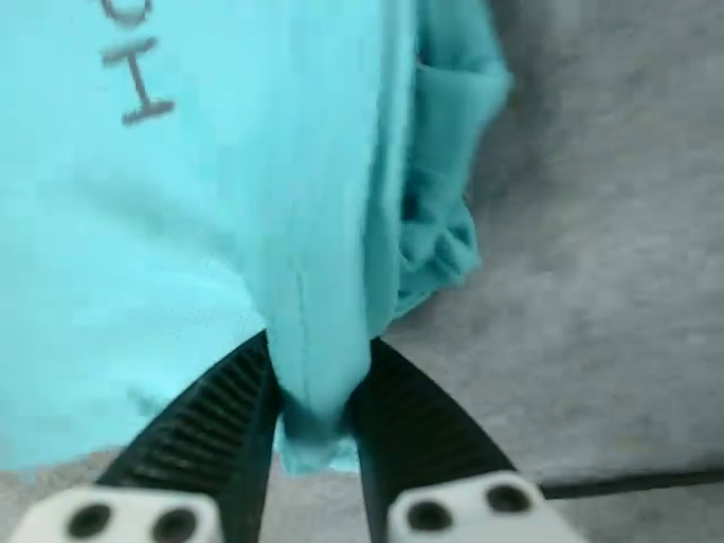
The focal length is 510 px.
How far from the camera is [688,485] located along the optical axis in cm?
15.5

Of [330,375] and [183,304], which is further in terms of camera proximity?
[183,304]

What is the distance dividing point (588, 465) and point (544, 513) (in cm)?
9.9

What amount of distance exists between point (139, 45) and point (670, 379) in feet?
0.537

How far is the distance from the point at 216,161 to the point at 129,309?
0.178ft

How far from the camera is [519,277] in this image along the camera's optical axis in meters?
0.141

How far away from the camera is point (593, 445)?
0.155 meters

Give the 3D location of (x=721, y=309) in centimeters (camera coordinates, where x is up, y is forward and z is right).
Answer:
(-1.2, 13.5, 9.6)

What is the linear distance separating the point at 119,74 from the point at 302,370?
84 millimetres

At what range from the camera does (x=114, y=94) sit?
5.00 inches

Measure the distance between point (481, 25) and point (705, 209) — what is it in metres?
0.074

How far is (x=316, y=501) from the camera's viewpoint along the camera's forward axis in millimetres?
180

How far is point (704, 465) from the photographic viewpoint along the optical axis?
0.497 ft

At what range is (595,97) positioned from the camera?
0.123 metres

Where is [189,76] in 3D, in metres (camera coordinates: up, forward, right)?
(0.045, 0.123, -0.039)

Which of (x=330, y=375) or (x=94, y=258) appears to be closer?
(x=330, y=375)

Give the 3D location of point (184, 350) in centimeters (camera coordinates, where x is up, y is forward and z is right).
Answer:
(-2.6, 15.3, -5.0)

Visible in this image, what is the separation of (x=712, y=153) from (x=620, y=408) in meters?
0.074

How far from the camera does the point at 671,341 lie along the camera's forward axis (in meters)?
0.140

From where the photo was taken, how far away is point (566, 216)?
0.133m

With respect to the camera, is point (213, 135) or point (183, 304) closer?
point (213, 135)
